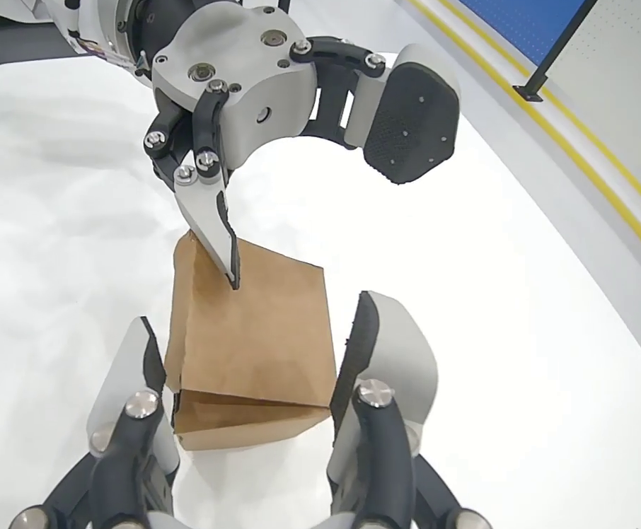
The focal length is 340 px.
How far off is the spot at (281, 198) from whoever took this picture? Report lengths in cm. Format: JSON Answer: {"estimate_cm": 34.9}
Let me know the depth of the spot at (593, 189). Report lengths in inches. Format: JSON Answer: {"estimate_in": 69.5}
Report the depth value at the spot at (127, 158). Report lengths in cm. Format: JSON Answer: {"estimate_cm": 32.3}
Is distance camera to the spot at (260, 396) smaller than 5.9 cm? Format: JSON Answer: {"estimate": false}
